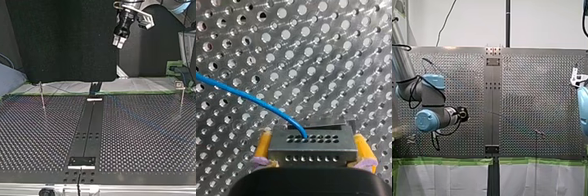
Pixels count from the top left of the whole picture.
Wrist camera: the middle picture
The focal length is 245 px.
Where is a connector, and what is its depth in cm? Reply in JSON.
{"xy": [313, 143], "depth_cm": 12.4}
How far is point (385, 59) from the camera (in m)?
0.26
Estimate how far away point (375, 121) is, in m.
0.28
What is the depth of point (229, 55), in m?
0.25
